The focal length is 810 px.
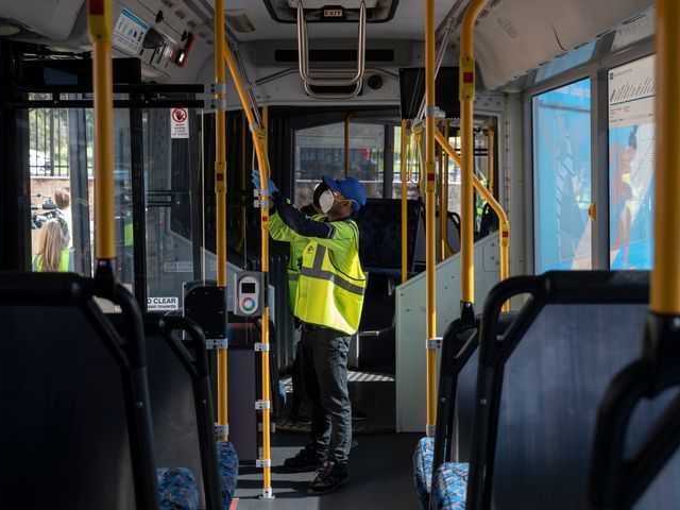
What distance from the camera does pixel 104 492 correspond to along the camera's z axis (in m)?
1.87

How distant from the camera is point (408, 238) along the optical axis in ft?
27.2

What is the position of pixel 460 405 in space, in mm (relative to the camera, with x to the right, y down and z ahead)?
(426, 531, 2863)

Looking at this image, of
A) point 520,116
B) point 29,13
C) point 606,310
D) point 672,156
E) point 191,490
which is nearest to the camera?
point 672,156

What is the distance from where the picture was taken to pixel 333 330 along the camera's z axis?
15.7 feet

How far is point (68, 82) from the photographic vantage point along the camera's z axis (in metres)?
4.07

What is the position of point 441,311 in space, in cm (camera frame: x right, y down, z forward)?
(74, 41, 591)

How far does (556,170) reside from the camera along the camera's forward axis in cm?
563

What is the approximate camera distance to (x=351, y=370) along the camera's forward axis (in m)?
8.07

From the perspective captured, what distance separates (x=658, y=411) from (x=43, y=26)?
2998 millimetres

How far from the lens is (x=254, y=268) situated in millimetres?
6275

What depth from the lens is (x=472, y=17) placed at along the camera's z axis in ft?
8.66

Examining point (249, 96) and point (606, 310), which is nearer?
point (606, 310)

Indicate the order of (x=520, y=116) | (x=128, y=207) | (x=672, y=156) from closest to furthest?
(x=672, y=156), (x=128, y=207), (x=520, y=116)

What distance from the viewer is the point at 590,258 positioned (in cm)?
489

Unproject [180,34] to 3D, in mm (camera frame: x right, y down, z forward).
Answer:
(-1009, -1391, 5100)

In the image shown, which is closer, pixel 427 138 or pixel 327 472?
pixel 427 138

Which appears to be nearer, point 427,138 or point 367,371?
point 427,138

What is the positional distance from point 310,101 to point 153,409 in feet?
13.3

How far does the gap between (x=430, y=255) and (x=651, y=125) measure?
1.56m

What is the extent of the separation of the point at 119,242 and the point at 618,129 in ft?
9.30

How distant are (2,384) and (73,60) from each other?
271cm

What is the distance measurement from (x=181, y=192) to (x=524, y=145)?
2750mm
